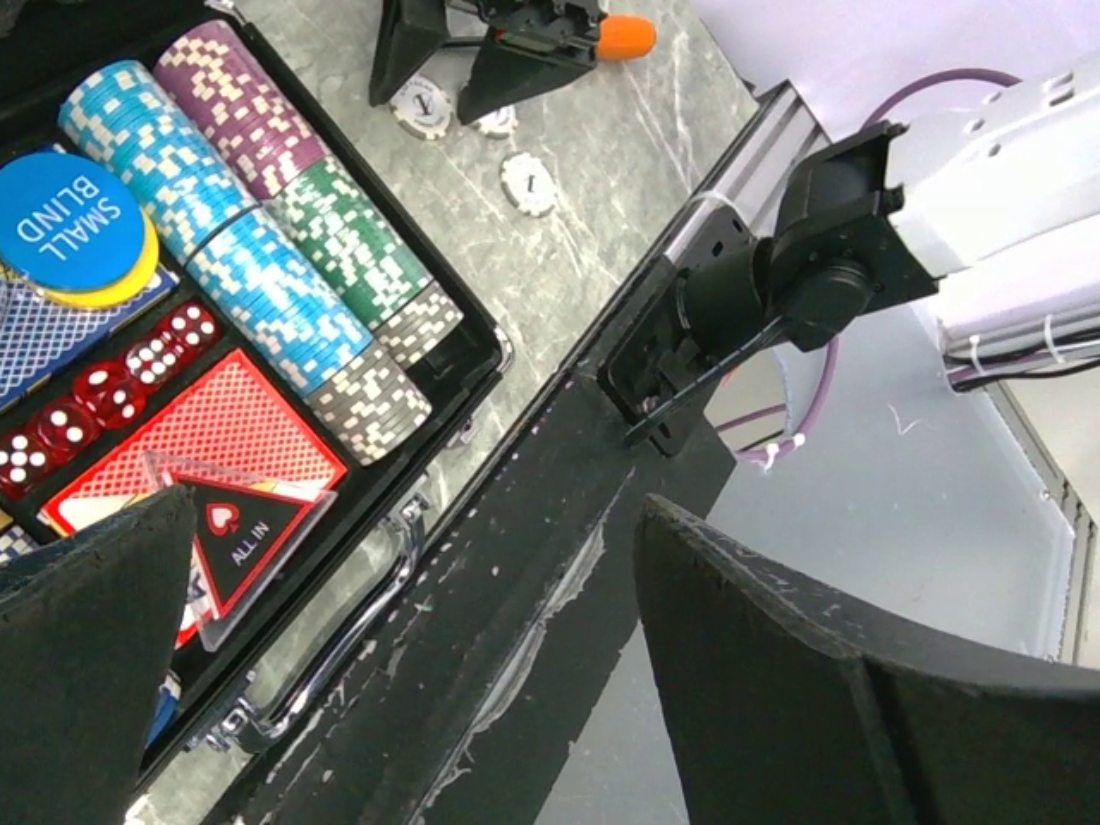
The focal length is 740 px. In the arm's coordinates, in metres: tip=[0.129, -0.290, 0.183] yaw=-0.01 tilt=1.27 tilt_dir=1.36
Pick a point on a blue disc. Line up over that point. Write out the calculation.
Blue disc: at (62, 213)
Spot straight below the gripper: (218, 569)
Error right in the image: about -0.068 m
Error up in the image: about 0.113 m
Image right, in the arm's axes = (cos(yaw), sin(yaw)) = (cos(-0.01), sin(-0.01)) = (1.000, -0.010)
Image up, in the arm's axes = (-sin(yaw), cos(yaw)) = (0.010, 1.000)
Move = error right * image right + error up * image up = -0.068 * (1.000, -0.010) + 0.113 * (0.010, 1.000) = (-0.067, 0.114) m
Goal = tip + move = (0.129, -0.290) + (-0.067, 0.114) = (0.062, -0.176) m
Distance to move = sqrt((-0.067)^2 + 0.114^2) = 0.132 m
Lined up already (within 0.02 m)? 0.132 >= 0.02, so no
